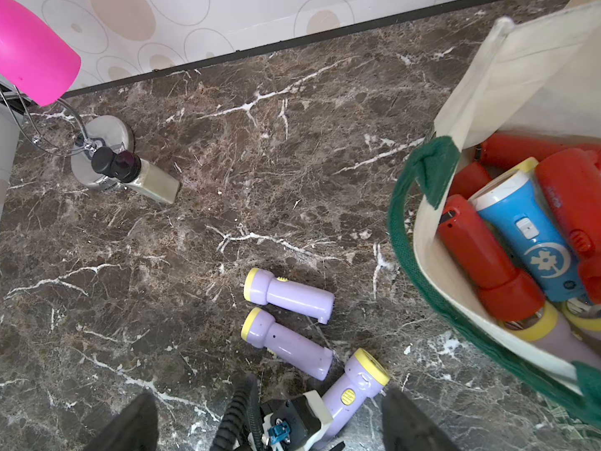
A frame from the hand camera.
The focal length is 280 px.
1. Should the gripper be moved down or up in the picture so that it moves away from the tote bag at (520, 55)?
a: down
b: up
a
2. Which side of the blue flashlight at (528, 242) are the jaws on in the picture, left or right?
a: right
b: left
b
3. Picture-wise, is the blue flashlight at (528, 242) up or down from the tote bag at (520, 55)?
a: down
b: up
a
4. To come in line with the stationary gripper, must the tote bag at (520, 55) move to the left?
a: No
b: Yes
b
